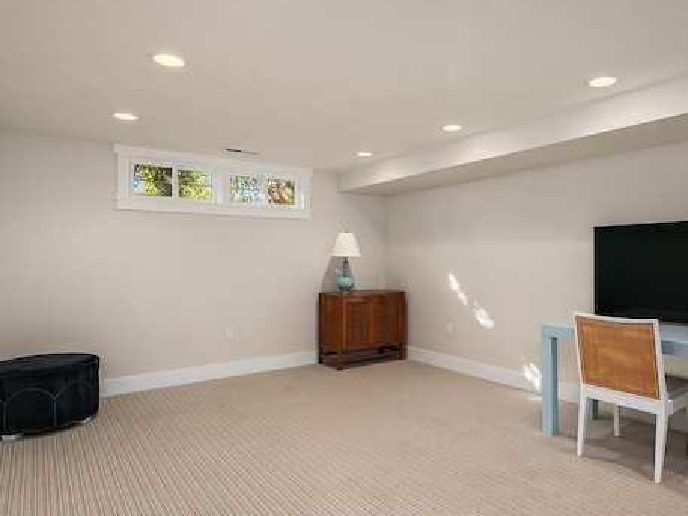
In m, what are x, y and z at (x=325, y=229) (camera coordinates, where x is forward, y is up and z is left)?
(6.02, 0.33, 0.19)

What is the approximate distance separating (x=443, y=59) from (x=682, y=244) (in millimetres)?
2098

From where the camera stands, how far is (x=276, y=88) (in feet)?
10.4

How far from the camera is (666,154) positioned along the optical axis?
3.43 metres

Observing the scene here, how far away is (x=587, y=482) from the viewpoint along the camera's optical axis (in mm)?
2604

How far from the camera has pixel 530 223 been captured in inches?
177

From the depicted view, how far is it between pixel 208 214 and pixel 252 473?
9.86ft

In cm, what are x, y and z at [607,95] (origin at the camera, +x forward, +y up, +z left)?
(307, 103, -168)

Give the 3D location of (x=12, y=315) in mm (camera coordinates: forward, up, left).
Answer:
(4392, -476, 2677)

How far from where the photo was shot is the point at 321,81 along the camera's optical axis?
3.03m

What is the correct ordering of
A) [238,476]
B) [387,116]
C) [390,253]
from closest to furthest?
[238,476], [387,116], [390,253]

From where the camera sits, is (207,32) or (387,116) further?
(387,116)

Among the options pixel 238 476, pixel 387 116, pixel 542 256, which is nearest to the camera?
pixel 238 476

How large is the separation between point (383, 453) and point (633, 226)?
2433 mm

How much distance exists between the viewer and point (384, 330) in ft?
18.9

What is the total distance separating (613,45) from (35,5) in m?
2.59

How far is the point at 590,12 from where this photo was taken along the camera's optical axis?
2073 millimetres

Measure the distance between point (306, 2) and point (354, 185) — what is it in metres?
3.68

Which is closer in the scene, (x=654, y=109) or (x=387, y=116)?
(x=654, y=109)

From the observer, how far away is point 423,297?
5797 millimetres

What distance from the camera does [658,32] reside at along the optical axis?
2.21 m

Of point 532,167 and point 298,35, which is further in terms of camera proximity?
point 532,167

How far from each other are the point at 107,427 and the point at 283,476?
168 centimetres
